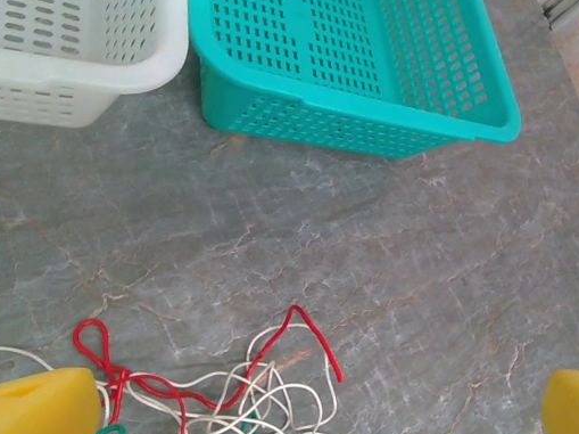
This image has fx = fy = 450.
To put the white basket seen at x=65, y=30 at the image centre by turning the camera, should the camera turn left or right?
=> Left.
Relative to the white basket seen at x=65, y=30, is steering to the right a move toward or away from it?
=> Away from.
